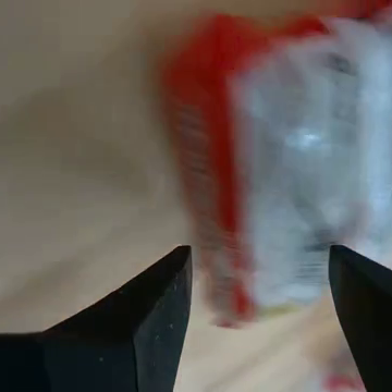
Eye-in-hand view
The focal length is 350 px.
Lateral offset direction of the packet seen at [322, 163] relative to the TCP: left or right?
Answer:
Right
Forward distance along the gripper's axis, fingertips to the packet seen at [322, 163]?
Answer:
Roughly 14 millimetres
